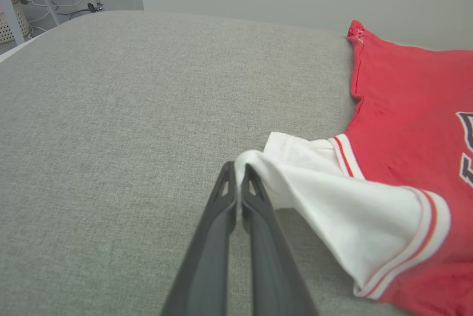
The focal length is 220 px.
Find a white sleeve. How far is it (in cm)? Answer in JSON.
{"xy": [361, 214], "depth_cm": 10.6}
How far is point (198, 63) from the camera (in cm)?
24.8
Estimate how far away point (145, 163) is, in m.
0.163
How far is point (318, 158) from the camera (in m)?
0.163
